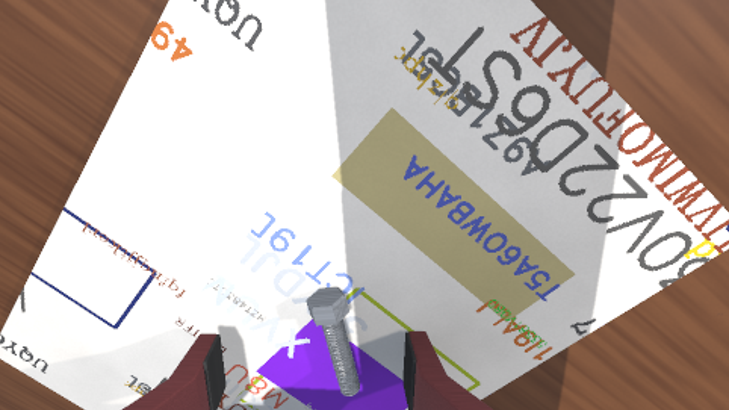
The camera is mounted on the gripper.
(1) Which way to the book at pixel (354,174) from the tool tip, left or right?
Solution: right
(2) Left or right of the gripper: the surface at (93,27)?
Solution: left
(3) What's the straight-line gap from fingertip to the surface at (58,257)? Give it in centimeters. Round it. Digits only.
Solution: 11
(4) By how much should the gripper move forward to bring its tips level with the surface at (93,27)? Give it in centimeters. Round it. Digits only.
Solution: 2
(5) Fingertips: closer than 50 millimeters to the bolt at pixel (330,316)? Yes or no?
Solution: yes
